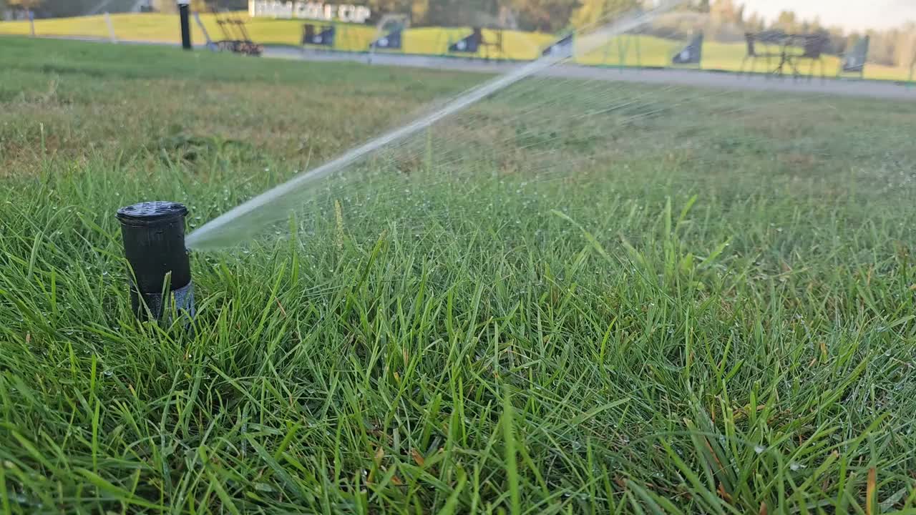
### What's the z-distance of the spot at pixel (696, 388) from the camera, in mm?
476 mm

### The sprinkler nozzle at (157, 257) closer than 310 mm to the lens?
No

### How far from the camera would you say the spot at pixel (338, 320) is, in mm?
509 mm

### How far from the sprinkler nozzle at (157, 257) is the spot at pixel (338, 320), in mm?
120 mm

